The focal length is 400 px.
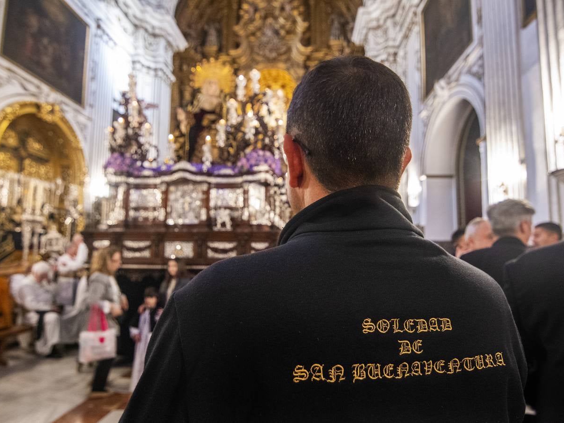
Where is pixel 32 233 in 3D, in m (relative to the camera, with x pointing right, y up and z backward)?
(-6.21, -0.54, -9.97)

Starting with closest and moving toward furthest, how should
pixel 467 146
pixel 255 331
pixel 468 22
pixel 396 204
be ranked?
1. pixel 255 331
2. pixel 396 204
3. pixel 468 22
4. pixel 467 146

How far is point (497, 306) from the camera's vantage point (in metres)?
0.93

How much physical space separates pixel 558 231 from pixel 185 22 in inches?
723

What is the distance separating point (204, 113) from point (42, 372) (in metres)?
14.0

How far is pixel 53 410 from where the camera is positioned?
14.0ft

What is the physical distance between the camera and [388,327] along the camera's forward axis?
79 cm

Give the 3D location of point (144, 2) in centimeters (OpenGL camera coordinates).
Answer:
(-517, 788, -1514)

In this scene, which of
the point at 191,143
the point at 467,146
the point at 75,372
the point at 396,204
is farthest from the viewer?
the point at 191,143

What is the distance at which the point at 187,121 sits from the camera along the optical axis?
17.0m

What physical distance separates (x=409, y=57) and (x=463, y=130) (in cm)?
372

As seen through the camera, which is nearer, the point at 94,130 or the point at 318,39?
the point at 94,130

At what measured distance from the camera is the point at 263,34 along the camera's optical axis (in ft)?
59.8

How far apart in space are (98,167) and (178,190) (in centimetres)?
524

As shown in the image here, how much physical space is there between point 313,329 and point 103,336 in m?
4.63

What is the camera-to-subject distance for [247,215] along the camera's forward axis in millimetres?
8051

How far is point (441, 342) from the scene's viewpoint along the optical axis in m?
0.83

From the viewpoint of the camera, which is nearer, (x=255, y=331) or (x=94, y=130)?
(x=255, y=331)

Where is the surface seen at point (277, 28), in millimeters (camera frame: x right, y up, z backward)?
(-204, 8285, -18186)

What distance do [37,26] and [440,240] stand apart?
11.5m

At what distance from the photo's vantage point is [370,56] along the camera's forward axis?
49.8 feet

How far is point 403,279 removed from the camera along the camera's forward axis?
32.6 inches

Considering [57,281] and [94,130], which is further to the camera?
[94,130]
